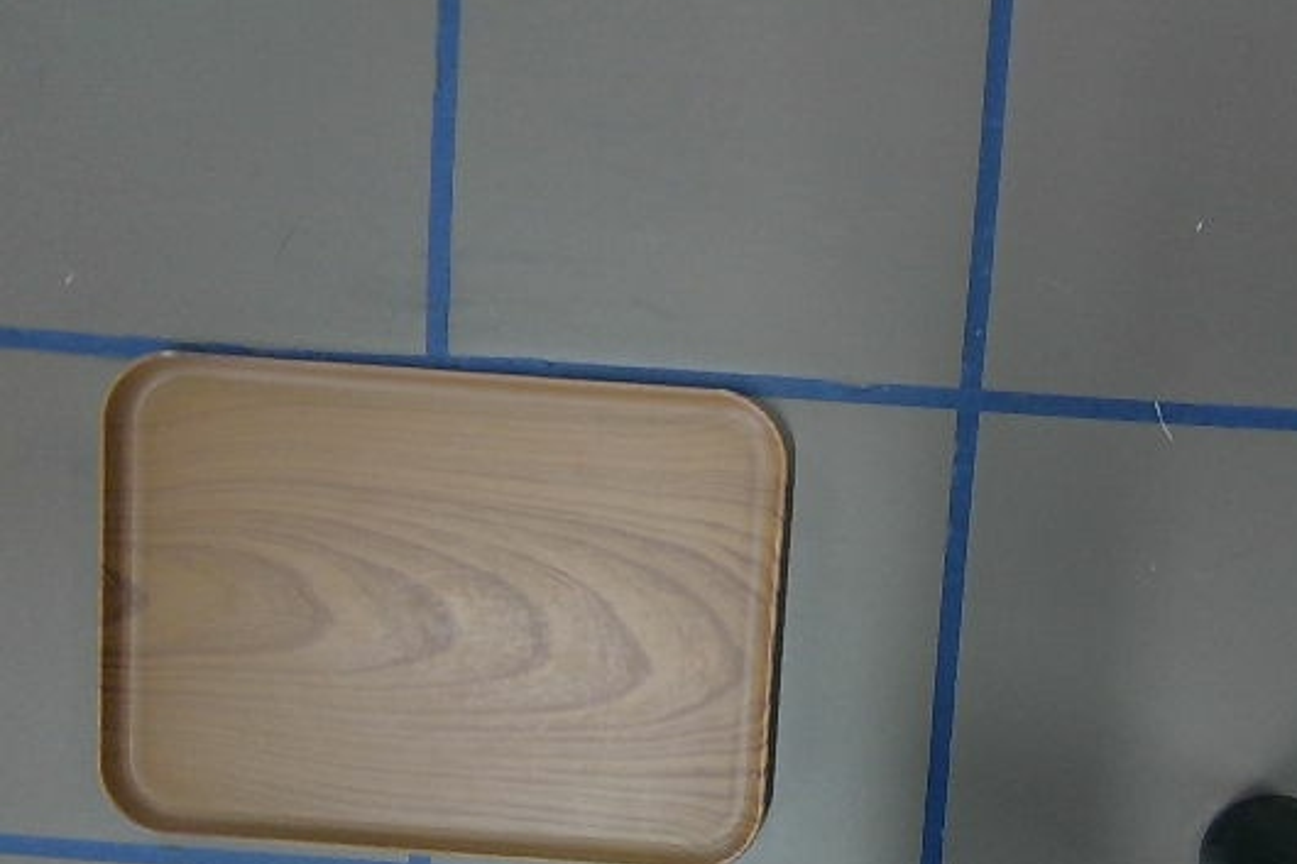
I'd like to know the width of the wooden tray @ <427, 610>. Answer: 31.3 centimetres
